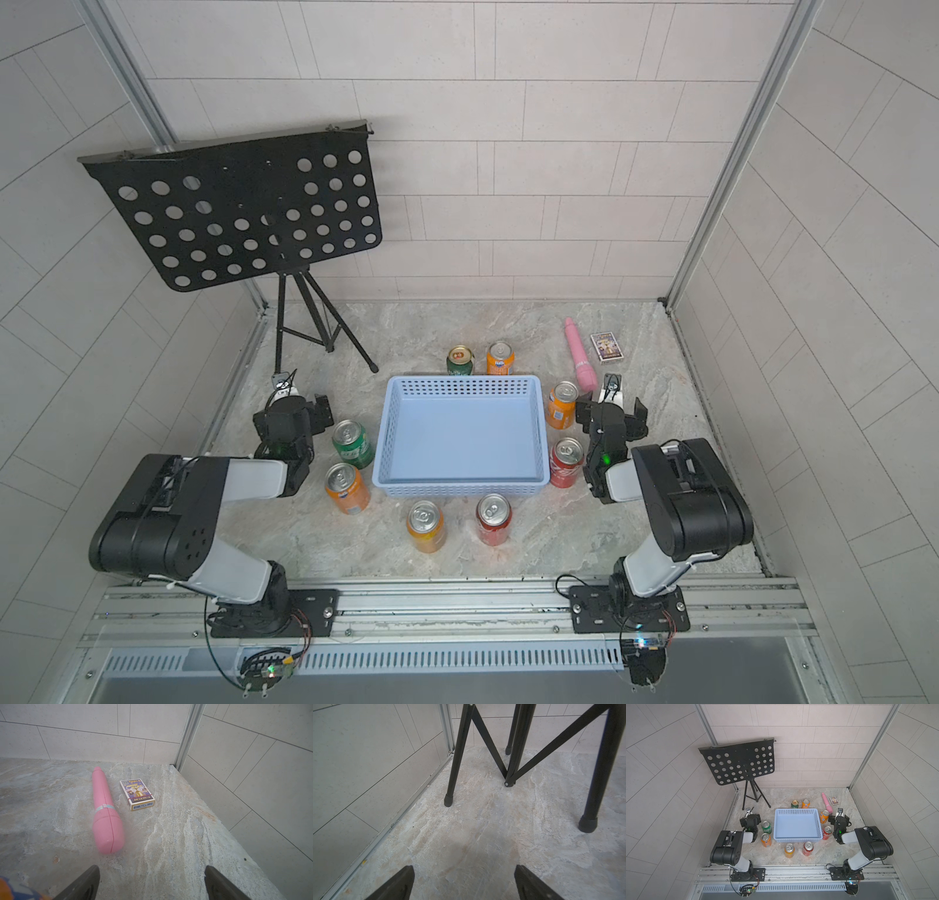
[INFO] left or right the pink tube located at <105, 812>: left
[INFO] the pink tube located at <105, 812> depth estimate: 17.3 cm
